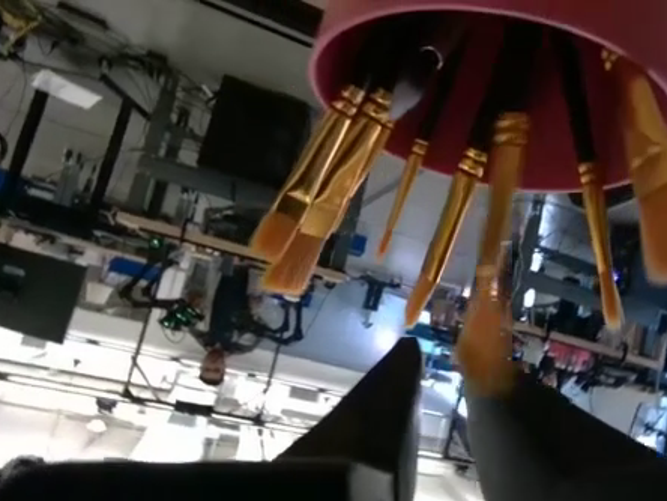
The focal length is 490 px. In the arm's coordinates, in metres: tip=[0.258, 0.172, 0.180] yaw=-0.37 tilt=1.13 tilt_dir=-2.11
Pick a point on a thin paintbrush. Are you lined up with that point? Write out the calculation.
Thin paintbrush: pixel (570, 60)
Going straight down, the gripper lands at: (511, 149)
Error right in the picture ~ 0.005 m
Error up in the picture ~ 0.008 m
Picture right, in the arm's axes = (cos(yaw), sin(yaw)) = (cos(-0.37), sin(-0.37)) = (0.932, -0.362)
Picture up, in the arm's axes = (-sin(yaw), cos(yaw)) = (0.362, 0.932)
Move = error right * picture right + error up * picture up = 0.005 * (0.932, -0.362) + 0.008 * (0.362, 0.932) = (0.008, 0.006) m
Target = tip + move = (0.258, 0.172) + (0.008, 0.006) = (0.266, 0.178) m
Distance to move = sqrt(0.008**2 + 0.006**2) = 0.010 m
Lined up (within 0.02 m)? 0.010 < 0.02, so yes
